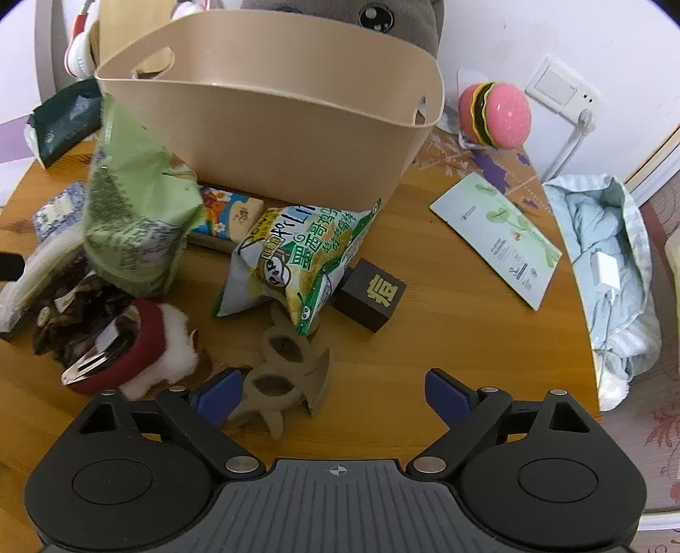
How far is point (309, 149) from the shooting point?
202 mm

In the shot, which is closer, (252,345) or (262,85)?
(252,345)

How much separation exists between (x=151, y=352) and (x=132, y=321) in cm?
2.2

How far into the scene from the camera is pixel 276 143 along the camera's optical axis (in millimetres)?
201

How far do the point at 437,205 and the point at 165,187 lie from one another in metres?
0.259

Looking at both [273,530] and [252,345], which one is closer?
[273,530]

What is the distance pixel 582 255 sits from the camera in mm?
418

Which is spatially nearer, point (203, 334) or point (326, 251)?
point (326, 251)

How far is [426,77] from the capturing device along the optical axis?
26.2 centimetres

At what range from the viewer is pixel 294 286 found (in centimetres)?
16.8

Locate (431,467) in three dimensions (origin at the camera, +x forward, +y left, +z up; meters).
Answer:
(0.056, -0.018, -0.035)

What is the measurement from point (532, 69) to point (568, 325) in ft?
1.306

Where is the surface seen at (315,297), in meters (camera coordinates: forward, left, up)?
(0.171, 0.015, 0.001)

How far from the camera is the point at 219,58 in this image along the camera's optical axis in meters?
0.289

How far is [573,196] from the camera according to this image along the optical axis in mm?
464

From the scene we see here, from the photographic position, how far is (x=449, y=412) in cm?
10.4

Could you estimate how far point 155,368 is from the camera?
16.4cm

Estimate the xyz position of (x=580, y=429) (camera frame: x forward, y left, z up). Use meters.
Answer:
(0.063, -0.066, -0.036)

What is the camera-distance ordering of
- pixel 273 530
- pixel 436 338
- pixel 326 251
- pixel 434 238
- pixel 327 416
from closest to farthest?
pixel 273 530, pixel 326 251, pixel 327 416, pixel 436 338, pixel 434 238

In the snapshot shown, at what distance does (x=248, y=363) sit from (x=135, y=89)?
0.227 meters

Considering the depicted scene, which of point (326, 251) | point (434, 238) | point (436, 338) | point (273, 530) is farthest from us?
point (434, 238)

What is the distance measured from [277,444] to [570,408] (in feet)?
0.578

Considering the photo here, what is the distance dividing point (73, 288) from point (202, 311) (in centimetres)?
10.2
